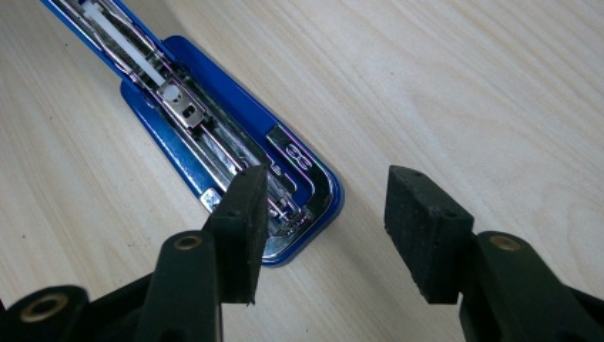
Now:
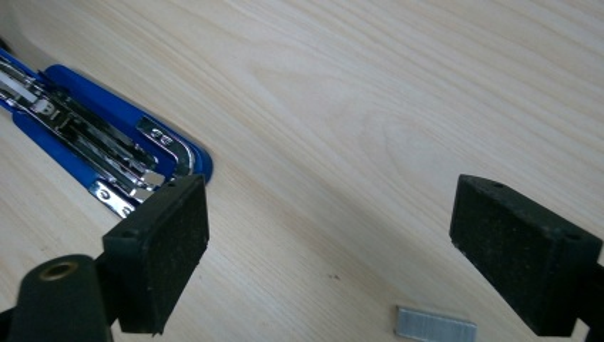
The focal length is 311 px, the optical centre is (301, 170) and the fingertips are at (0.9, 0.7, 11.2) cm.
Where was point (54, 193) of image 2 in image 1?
[152, 184]
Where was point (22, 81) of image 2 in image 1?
[149, 55]
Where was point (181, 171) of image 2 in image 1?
[317, 204]
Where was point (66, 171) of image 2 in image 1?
[169, 162]
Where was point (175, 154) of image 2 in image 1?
[313, 182]
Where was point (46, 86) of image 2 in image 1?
[172, 64]
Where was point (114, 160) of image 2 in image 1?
[238, 171]
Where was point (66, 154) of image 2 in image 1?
[177, 146]
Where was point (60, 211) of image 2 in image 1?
[155, 207]
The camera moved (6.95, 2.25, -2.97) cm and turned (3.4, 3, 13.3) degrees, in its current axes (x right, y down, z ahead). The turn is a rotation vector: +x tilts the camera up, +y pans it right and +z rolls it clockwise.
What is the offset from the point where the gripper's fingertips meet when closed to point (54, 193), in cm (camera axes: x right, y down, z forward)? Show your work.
Same point in image 1: (152, 184)
Lens distortion: small
Corrected for the turn = (152, 184) rotated by (-3.4, -3, -13.3) degrees = (140, 240)
Shift in x = 140 − 54 = 86 px
Pixels from centre = 140 − 301 = -161 px
Depth = (focal length × move right − pixels from centre × move ahead) / shift = (311 × 6.95 − (-161) × (-2.97)) / 86 = (2161.45 − 478.17) / 86 = 1683.28 / 86 = 19.6 cm
Right of the camera ≈ -15.8 cm
Down from the camera ≈ 1.4 cm
Offset = (right, down, depth) − fingertips = (-15.8, 1.4, 19.6) − (0.9, 0.7, 11.2) = (-16.7, 0.7, 8.4) cm
If I closed now, would that point be between the fingertips? no
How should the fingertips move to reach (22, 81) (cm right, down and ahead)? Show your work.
Same point in image 1: (149, 55)
Lens distortion: small
Corrected for the turn = (149, 55) rotated by (-3.4, -3, -13.3) degrees = (110, 112)
Shift in x = 110 − 22 = 88 px
Pixels from centre = 110 − 301 = -191 px
Depth = (focal length × move right − pixels from centre × move ahead) / shift = (311 × 6.95 − (-191) × (-2.97)) / 88 = (2161.45 − 567.27) / 88 = 1594.18 / 88 = 18.1 cm
Right of the camera ≈ -16.4 cm
Down from the camera ≈ -5.2 cm
Offset = (right, down, depth) − fingertips = (-16.4, -5.2, 18.1) − (0.9, 0.7, 11.2) = (-17.3, -5.9, 6.9) cm
If I closed now, would that point be between the fingertips? no
